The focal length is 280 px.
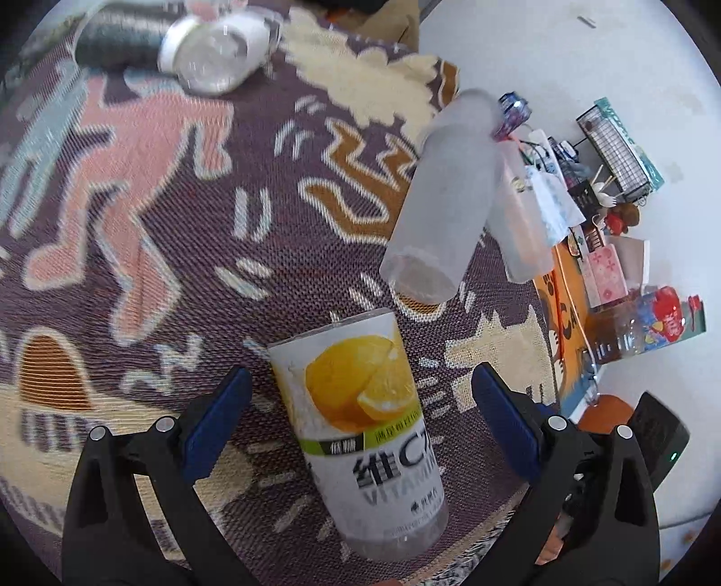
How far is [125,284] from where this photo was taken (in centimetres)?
11.3

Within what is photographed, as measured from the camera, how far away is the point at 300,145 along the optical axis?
0.666ft

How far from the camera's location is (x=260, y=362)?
0.466ft

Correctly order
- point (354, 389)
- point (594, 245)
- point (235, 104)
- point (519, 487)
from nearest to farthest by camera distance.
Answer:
point (354, 389), point (235, 104), point (519, 487), point (594, 245)

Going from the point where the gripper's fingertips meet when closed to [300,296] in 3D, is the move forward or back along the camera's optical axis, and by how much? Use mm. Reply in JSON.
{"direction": "forward", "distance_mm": 36}

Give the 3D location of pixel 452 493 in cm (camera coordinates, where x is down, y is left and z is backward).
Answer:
(16.9, -7.6, -17.4)

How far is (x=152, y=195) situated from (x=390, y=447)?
19.3 centimetres

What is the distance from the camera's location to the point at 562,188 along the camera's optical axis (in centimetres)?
33.0

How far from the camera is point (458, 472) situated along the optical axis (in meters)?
0.18

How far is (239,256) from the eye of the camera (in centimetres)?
15.3

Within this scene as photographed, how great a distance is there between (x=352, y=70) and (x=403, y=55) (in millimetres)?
119

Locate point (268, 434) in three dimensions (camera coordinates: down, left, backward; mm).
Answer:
(80, 50, -131)

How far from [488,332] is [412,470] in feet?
0.59

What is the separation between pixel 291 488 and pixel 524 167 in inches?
14.50

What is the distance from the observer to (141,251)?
0.12m

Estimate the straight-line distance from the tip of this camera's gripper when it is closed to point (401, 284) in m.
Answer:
0.08

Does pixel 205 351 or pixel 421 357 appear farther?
pixel 421 357

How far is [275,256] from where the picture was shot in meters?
0.17

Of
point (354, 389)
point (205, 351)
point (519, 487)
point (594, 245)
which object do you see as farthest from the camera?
point (594, 245)

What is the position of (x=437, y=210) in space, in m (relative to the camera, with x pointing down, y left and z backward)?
(-0.052, -0.051, -0.175)

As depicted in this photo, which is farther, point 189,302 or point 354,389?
point 189,302

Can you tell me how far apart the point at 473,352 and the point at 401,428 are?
0.15 m

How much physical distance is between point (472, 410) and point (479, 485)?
0.257 ft

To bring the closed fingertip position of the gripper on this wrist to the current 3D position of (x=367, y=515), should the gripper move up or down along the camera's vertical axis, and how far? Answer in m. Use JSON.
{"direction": "down", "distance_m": 0.064}

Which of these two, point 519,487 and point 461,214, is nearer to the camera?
point 461,214

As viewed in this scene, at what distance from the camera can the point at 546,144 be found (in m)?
0.55

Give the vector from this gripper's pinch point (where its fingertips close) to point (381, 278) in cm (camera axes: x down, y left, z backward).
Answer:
(-4.3, -1.5, -7.1)
